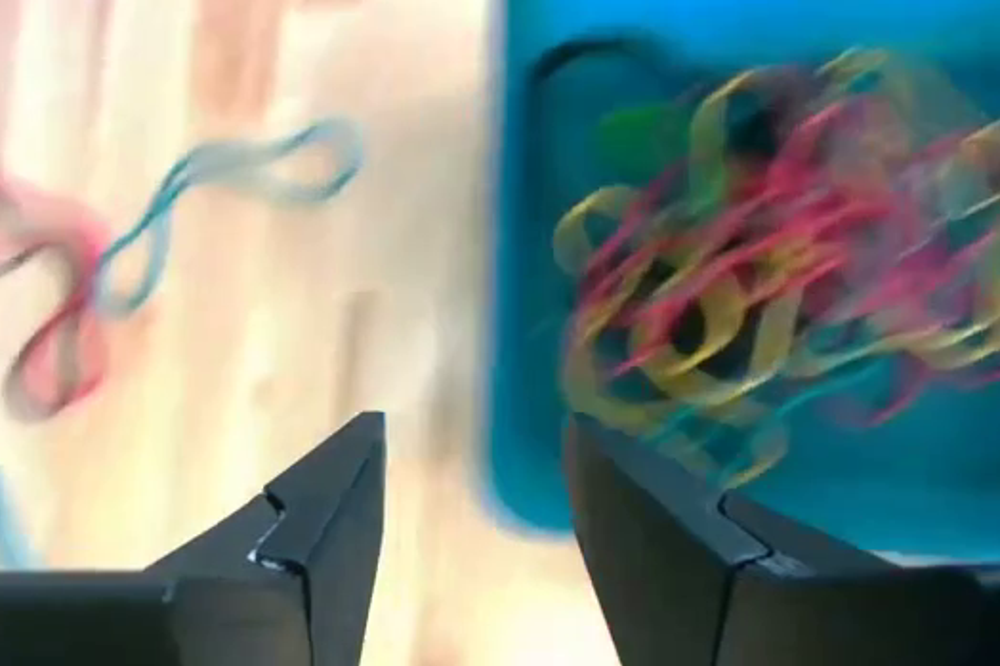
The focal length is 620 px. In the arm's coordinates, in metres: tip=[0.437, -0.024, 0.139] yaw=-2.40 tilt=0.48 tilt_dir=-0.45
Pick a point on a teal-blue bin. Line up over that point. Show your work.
Teal-blue bin: at (920, 487)
Spot straight below the gripper: (521, 419)
Gap right in the picture ≈ 0.148 m
Gap up in the picture ≈ -0.024 m
Picture right, in the arm's axes = (cos(yaw), sin(yaw)) = (cos(-2.40), sin(-2.40)) = (-0.737, -0.675)
Picture up, in the arm's axes = (-sin(yaw), cos(yaw)) = (0.675, -0.737)
Move = gap right × picture right + gap up × picture up = 0.148 × (-0.737, -0.675) + (-0.024) × (0.675, -0.737) = (-0.125, -0.082) m
New position = tip + move = (0.437, -0.024) + (-0.125, -0.082) = (0.312, -0.106) m
Distance to move = √((-0.125)² + (-0.082)²) = 0.149 m
Already lined up (within 0.02 m)? 0.149 ≥ 0.02, so no
